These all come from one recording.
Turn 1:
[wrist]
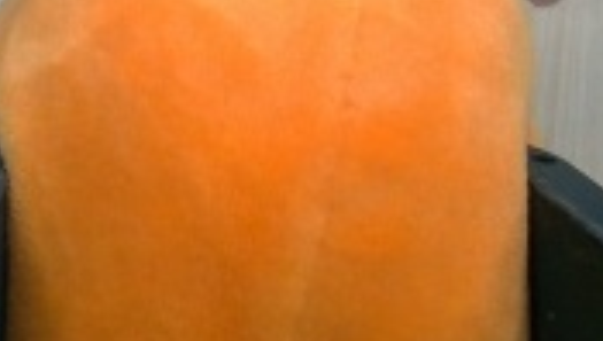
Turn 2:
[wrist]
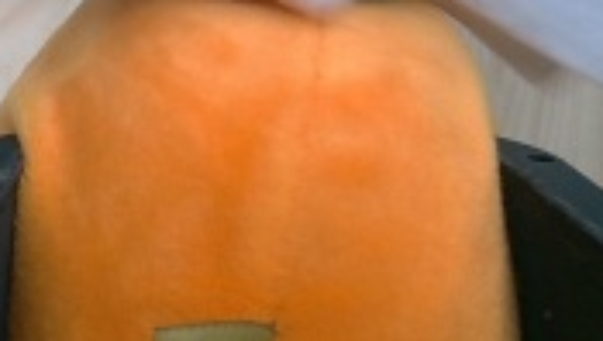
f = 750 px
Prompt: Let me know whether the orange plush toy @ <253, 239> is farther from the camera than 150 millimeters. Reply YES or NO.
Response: NO

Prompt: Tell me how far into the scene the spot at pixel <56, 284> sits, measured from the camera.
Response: Around 76 millimeters

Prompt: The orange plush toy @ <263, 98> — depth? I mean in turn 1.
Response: Around 72 millimeters

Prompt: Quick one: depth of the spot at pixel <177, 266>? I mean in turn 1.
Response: Around 72 millimeters

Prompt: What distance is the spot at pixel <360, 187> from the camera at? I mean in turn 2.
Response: Around 77 millimeters

